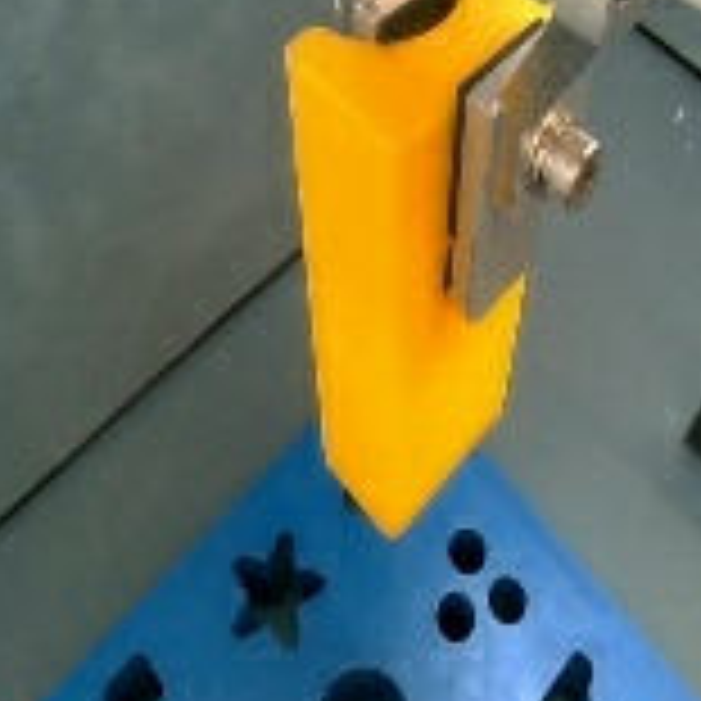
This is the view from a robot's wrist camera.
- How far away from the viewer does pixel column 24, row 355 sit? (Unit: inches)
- Approx. 18.4 inches.
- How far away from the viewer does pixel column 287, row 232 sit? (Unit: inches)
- Approx. 19.9 inches.
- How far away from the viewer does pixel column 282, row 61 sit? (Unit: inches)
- Approx. 23.2 inches.
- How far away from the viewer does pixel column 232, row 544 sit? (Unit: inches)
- Approx. 13.9 inches.
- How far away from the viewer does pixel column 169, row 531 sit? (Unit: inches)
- Approx. 16.2 inches.
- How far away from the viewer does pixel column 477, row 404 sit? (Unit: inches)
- Approx. 7.3 inches.
